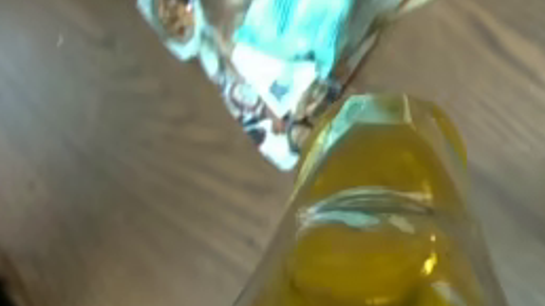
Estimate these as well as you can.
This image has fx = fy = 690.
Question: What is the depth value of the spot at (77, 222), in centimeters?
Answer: 52.6cm

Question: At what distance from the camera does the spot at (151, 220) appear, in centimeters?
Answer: 48.9cm

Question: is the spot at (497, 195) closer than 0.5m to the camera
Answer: Yes

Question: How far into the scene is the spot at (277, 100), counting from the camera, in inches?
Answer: 16.0in

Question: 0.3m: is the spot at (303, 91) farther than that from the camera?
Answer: Yes

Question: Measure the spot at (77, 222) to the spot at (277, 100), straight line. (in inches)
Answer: 7.9in

